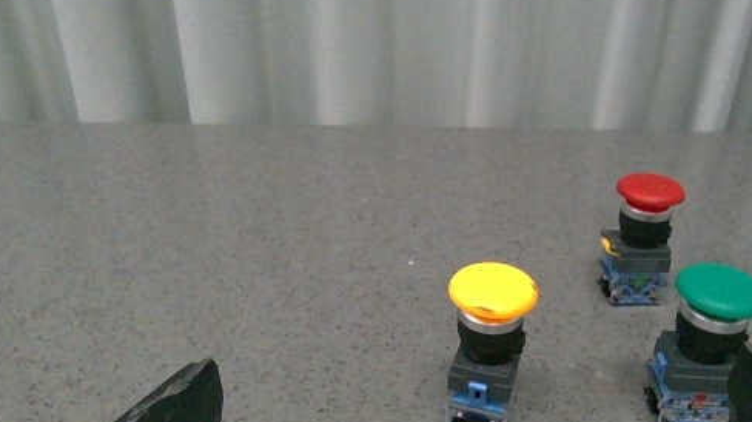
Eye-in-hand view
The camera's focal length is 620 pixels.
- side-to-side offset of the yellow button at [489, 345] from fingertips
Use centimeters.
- Right: 2.6 cm.
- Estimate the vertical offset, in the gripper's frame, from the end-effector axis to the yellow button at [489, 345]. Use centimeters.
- Down: 9.9 cm.
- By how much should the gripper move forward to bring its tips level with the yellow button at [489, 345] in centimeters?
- 12.8 cm.
